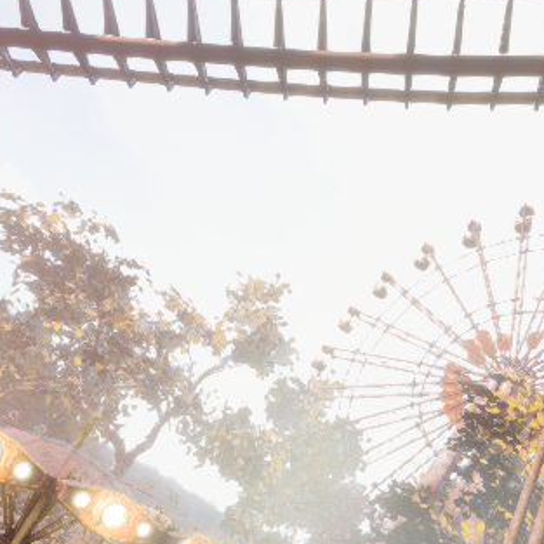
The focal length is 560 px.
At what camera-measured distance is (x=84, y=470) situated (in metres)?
10.6

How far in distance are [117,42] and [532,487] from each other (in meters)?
11.8

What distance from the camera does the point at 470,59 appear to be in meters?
11.4

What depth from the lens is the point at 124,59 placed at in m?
13.7

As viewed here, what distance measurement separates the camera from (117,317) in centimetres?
5460

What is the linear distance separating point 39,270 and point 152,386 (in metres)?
14.9

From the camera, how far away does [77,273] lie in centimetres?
5377

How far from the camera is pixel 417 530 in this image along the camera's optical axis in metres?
26.8

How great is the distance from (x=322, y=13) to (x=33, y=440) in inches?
397

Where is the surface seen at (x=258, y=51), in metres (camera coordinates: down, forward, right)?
(-4.32, 12.33, -0.19)

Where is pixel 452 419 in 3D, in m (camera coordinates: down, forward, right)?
(13.58, 47.86, 16.57)

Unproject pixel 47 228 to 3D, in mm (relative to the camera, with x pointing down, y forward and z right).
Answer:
(-3272, 53544, -19874)

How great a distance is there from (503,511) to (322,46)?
1996cm

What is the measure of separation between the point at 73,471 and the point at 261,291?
6138 centimetres

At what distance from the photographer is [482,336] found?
49891 mm

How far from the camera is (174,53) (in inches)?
500

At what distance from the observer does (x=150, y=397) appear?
59.2 meters

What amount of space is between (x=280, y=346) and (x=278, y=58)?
5960 cm
